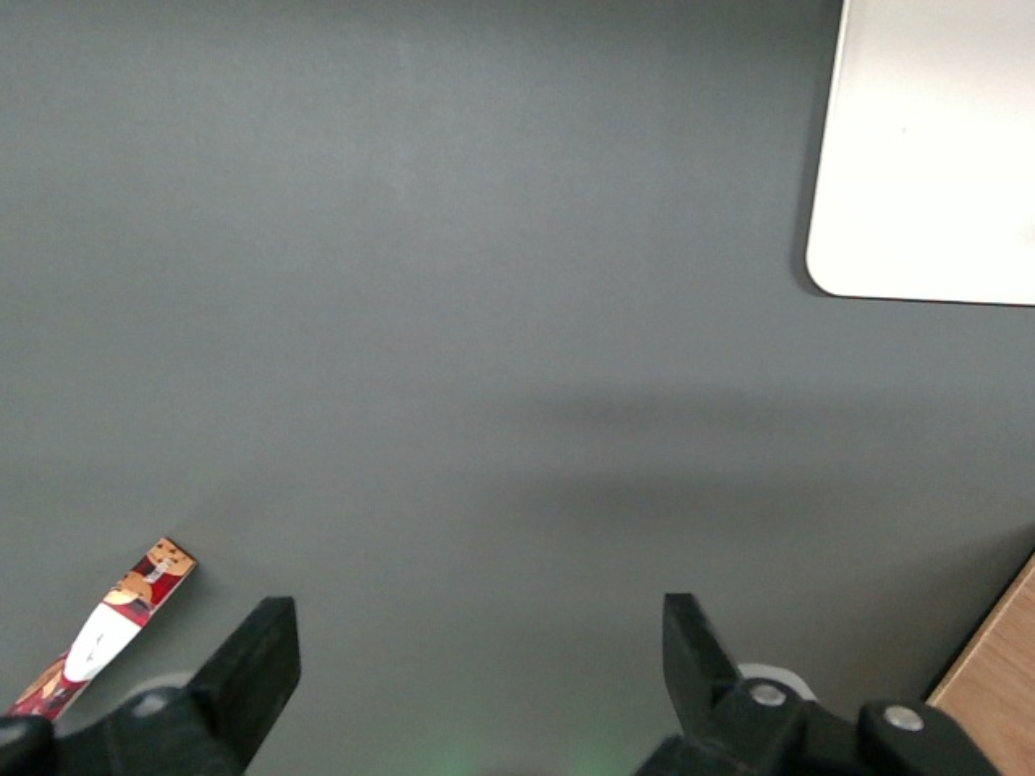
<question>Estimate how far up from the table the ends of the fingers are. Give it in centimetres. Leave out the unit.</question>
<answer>40.8</answer>
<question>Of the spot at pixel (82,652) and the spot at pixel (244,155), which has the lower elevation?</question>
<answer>spot at pixel (244,155)</answer>
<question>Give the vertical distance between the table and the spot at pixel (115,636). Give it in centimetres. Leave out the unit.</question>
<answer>8.6</answer>
